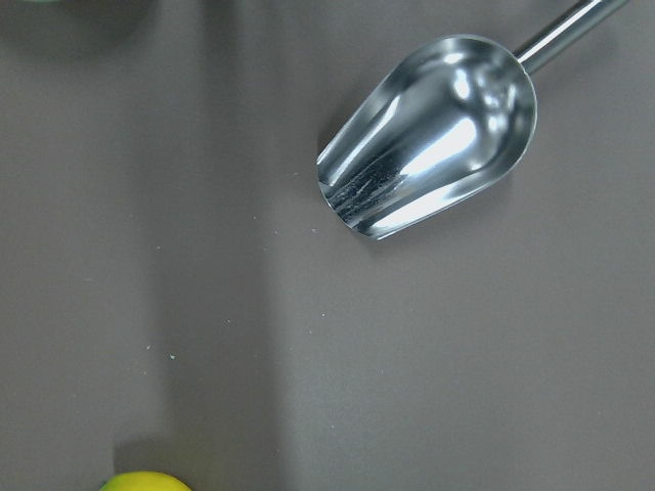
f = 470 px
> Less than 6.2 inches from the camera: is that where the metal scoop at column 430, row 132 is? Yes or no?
no
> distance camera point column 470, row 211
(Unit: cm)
approximately 34.0 centimeters
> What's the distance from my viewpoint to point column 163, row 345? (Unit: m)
approximately 0.357 meters
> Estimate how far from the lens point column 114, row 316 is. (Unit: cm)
approximately 35.6 centimeters
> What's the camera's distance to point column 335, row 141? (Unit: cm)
approximately 31.8 centimeters
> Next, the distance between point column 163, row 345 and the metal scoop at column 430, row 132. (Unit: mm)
approximately 248 millimeters
